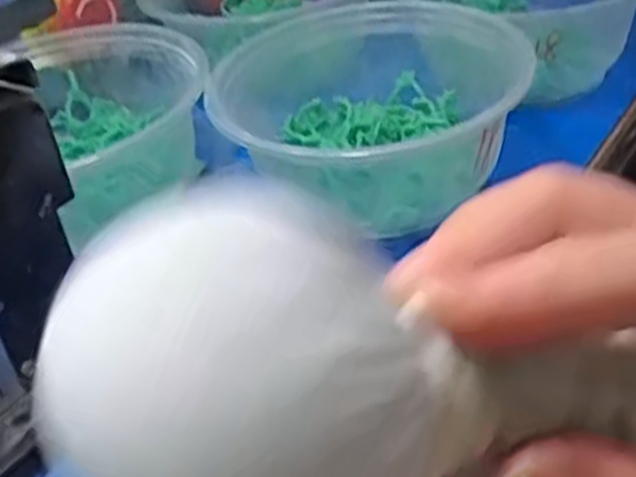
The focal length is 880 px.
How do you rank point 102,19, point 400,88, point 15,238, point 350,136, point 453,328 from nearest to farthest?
point 453,328, point 15,238, point 350,136, point 400,88, point 102,19

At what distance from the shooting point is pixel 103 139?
413 millimetres

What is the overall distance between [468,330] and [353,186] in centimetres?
21.7

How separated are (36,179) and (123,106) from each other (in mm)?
170

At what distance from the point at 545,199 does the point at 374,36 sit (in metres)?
0.275

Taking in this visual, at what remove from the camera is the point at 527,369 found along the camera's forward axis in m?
0.143

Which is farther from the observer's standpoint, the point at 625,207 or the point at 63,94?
the point at 63,94

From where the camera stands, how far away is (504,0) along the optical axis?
475 mm

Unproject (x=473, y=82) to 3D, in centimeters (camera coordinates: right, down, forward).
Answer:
(7.1, -7.2, 40.1)

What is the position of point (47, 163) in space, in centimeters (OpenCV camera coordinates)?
(-8.5, -2.4, 28.3)

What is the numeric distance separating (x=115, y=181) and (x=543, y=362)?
27.2 centimetres

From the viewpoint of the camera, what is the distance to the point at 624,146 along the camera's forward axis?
452 millimetres

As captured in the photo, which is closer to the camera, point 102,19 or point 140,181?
point 140,181

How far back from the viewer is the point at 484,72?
395 millimetres

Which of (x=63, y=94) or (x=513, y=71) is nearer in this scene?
(x=513, y=71)

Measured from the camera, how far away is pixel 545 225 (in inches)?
6.33

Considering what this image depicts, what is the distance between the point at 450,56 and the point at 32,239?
213 mm

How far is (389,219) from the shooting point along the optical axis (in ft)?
1.165

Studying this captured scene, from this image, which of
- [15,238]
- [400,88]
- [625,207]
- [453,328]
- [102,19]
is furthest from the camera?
[102,19]

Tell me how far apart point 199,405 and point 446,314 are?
0.043 metres

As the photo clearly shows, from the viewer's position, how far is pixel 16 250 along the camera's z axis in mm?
285

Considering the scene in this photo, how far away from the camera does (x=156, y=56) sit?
0.431 metres

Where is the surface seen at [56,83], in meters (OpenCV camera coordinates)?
(-0.129, -0.077, 0.445)
